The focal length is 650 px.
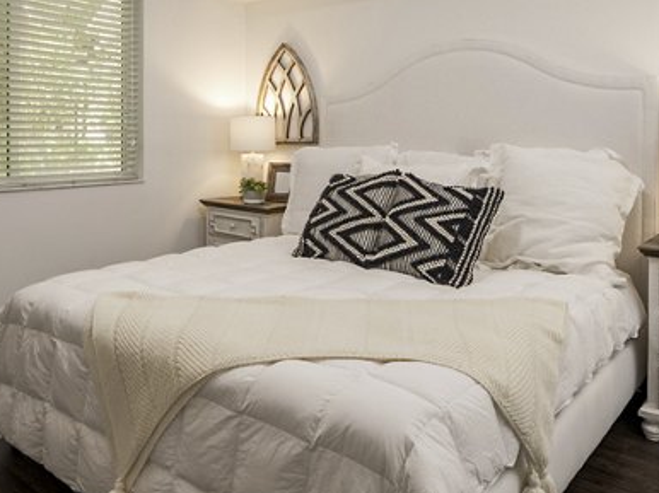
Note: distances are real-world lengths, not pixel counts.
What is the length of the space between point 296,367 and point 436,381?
334 millimetres

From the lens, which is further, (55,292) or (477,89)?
(477,89)

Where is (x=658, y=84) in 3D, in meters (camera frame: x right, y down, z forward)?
(1.46, -0.72, 2.83)

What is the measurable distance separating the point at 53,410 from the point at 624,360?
2.06 metres

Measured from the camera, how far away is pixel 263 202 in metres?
4.10

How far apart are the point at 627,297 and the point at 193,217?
2808mm

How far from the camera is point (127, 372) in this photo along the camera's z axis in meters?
1.82

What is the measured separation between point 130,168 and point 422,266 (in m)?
2.30

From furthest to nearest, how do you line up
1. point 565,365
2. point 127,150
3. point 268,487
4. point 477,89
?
point 127,150, point 477,89, point 565,365, point 268,487

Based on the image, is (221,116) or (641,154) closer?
(641,154)

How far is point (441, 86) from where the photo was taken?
11.5ft

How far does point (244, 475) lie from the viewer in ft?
5.07

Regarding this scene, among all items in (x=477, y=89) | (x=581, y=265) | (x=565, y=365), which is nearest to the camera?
(x=565, y=365)

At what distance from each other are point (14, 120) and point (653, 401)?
3313 millimetres

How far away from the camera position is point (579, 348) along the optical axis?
2.04 meters

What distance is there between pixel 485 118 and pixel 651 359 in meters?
1.45

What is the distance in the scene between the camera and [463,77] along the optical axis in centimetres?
342

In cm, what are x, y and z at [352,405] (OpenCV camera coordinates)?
(5, 34, 141)

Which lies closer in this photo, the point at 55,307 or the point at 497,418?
the point at 497,418

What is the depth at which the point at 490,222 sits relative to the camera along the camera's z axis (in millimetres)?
2573

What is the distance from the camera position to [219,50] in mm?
4395

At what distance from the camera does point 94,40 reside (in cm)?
376

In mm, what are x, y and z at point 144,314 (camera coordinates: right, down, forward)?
(-542, 200, 1929)
